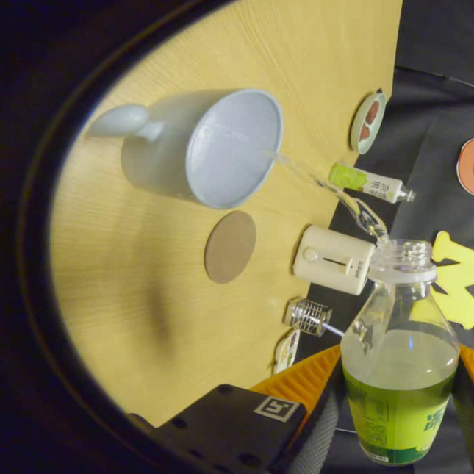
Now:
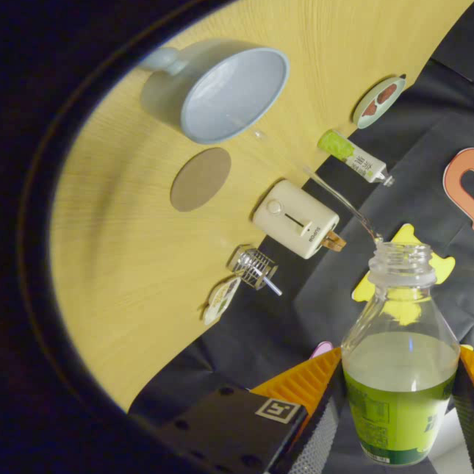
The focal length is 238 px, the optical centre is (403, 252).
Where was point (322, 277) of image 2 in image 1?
hidden
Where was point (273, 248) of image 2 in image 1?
[321, 294]
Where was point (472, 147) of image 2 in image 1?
[472, 138]
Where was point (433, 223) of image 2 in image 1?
[465, 223]
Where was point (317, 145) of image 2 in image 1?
[328, 182]
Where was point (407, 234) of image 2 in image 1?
[444, 241]
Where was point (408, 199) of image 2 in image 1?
[434, 207]
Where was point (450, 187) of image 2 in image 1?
[467, 182]
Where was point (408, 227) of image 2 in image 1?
[443, 234]
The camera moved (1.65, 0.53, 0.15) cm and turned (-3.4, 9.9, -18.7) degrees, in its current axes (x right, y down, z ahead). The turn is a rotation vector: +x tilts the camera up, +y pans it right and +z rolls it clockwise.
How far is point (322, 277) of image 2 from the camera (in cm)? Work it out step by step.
Same point in image 1: hidden, so can't triangulate
Depth ≈ 77.0 cm
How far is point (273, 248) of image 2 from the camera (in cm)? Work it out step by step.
Same point in image 1: (321, 294)
Lens distortion: too large to triangulate
Depth ≈ 69.6 cm
